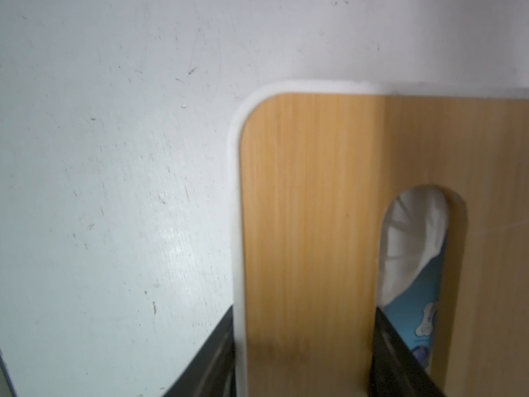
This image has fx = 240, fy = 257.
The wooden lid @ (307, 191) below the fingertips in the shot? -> no
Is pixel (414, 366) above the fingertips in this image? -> no
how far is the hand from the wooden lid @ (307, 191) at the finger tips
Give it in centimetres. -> 5.3cm
